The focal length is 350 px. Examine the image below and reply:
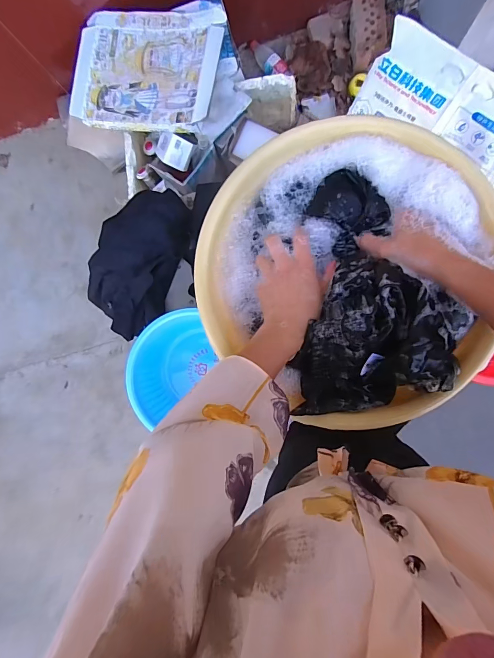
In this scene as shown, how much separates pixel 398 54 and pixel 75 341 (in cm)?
145.4

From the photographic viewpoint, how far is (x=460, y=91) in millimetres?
637

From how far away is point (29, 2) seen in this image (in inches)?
55.73

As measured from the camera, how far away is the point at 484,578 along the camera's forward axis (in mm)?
196

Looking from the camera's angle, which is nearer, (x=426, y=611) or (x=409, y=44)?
(x=426, y=611)

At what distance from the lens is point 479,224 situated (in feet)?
1.381

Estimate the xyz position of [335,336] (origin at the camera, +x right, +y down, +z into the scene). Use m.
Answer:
(0.104, 0.009, 0.412)

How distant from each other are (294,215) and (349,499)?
351mm

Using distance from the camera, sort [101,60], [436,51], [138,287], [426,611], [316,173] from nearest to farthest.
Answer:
[426,611] → [316,173] → [436,51] → [138,287] → [101,60]

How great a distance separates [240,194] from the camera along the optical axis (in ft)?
1.500

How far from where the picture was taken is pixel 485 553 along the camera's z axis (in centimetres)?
21.1

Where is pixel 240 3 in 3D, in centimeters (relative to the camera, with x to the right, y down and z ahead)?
(-2.4, -120.1, 129.8)

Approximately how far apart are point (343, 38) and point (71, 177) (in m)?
1.213

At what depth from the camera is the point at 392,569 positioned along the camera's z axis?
0.666 ft

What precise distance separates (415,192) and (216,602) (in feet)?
1.465

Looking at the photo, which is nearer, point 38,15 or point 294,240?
point 294,240

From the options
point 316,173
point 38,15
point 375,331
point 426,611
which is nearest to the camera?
point 426,611

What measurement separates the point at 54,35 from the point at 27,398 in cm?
154.7

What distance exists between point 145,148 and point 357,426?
117.2cm

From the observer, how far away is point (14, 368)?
57.68 inches

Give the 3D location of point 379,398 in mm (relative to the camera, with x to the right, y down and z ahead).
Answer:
(164, 86, 437)

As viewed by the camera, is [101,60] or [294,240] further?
[101,60]

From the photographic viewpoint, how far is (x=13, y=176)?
1.545 meters
